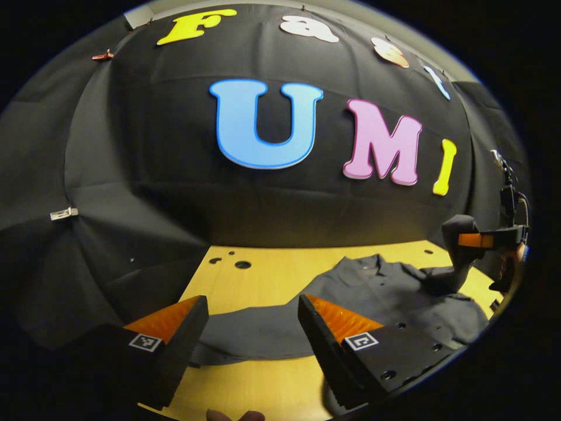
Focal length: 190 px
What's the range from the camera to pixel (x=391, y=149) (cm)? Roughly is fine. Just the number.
56

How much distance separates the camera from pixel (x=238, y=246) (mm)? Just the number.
664

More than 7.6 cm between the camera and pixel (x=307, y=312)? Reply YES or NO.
YES

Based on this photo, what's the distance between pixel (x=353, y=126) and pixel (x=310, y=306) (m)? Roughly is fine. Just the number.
0.60

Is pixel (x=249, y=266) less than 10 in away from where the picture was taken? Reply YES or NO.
NO

